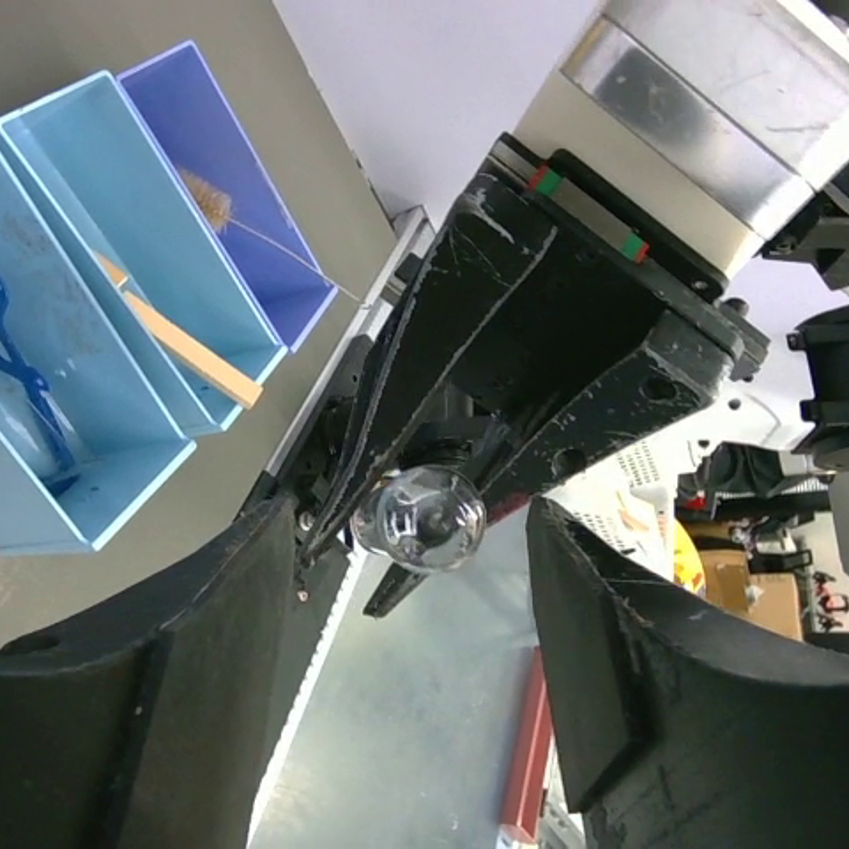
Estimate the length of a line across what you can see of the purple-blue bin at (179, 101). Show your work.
True size ≈ 17.0 cm
Edges: (155, 59), (314, 323)
Size in pixels = sqrt((314 - 155)^2 + (323 - 59)^2) = 308 px
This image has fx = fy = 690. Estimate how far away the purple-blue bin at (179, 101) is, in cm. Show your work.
Distance from the camera = focal length * true size / size in pixels = 690 * 17.0 / 308 = 38.1 cm
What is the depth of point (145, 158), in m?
0.350
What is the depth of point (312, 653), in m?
0.496
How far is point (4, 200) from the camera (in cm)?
28.5
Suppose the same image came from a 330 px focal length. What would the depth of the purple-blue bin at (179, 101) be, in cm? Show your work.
Distance from the camera = focal length * true size / size in pixels = 330 * 17.0 / 308 = 18.2 cm
